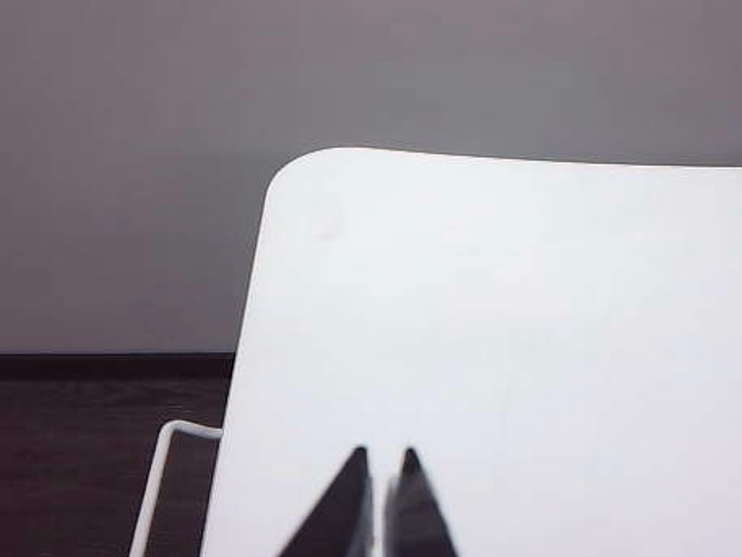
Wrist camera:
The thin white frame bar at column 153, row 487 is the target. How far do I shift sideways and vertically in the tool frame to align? Left 12.7 cm and down 20.0 cm.
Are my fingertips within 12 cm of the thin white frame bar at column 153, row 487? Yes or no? No.
